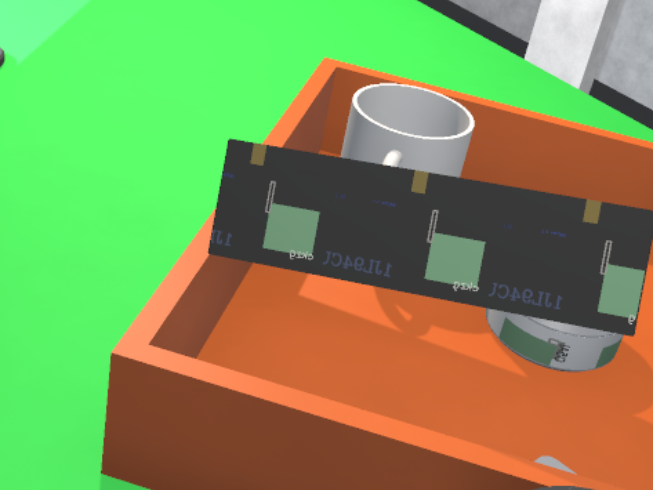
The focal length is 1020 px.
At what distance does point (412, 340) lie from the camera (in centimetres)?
62.3

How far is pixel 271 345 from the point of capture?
594mm

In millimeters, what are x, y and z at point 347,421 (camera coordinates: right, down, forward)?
(9, 76, 443)

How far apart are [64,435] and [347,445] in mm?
153

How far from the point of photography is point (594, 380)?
2.040 feet

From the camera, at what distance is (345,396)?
22.35 inches

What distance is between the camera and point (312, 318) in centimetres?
62.4

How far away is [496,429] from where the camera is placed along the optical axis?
1.860ft

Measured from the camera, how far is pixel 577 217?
475mm

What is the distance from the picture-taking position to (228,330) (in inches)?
23.58

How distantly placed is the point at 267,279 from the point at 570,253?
0.232 meters

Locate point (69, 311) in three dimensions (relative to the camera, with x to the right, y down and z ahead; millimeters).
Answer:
(-149, 38, 593)

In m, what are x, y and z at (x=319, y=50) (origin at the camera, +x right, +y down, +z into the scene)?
(-0.007, -0.191, 1.005)

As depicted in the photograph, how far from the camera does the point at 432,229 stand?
1.600 feet

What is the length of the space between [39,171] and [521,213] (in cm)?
37.9
